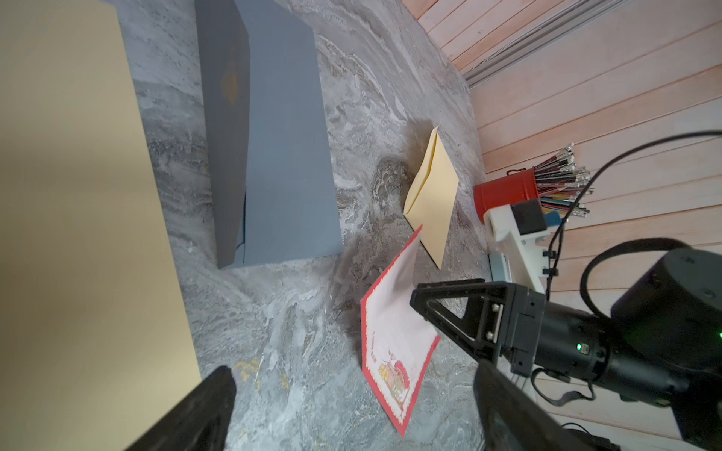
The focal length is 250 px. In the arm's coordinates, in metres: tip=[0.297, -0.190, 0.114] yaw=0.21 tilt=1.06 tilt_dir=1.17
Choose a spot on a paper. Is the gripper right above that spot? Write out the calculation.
Paper: at (432, 191)
Spot straight below the gripper: (242, 353)
Error right in the image ≈ 0.274 m
Error up in the image ≈ 0.201 m
Image right, in the arm's axes = (cos(yaw), sin(yaw)) = (cos(0.21), sin(0.21)) = (0.978, 0.208)
Image up, in the arm's axes = (-sin(yaw), cos(yaw)) = (-0.208, 0.978)
Move = error right × image right + error up × image up = 0.274 × (0.978, 0.208) + 0.201 × (-0.208, 0.978) = (0.226, 0.254) m
Target = tip + move = (0.297, -0.190) + (0.226, 0.254) = (0.523, 0.064) m
Length of the move = √(0.226² + 0.254²) = 0.340 m
Lined up (within 0.02 m)? 0.340 ≥ 0.02, so no
